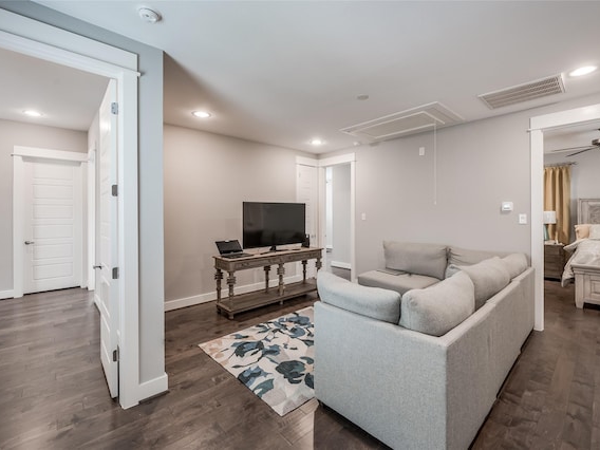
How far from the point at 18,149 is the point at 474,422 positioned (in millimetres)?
6242

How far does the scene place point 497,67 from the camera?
2.42m

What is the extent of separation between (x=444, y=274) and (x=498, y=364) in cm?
195

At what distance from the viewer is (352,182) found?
5151mm

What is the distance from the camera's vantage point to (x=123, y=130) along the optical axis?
189 centimetres

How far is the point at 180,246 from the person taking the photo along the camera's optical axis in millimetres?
3962

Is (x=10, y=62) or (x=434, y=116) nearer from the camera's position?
(x=10, y=62)

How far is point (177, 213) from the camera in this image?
155 inches

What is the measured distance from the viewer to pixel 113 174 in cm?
193

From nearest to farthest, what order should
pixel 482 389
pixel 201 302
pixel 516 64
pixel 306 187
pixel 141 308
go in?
pixel 482 389
pixel 141 308
pixel 516 64
pixel 201 302
pixel 306 187

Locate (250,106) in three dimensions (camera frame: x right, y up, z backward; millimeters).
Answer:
(-586, 1397, -3249)

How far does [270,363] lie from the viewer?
246 centimetres

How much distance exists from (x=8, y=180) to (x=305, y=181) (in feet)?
15.6

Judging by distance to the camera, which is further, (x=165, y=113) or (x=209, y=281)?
(x=209, y=281)

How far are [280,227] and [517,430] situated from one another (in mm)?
3430

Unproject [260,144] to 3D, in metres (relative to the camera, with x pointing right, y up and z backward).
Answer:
(-0.71, 1.43, -4.89)

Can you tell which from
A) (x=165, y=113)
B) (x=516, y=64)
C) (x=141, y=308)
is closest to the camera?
(x=141, y=308)

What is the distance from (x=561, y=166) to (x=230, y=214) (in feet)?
22.7

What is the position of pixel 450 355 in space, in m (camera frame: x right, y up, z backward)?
(0.70, -0.61, -1.33)

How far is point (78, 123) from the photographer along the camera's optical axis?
417cm

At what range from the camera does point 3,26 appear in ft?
4.93

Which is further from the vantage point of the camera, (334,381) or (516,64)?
(516,64)

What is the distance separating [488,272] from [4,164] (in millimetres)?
6239
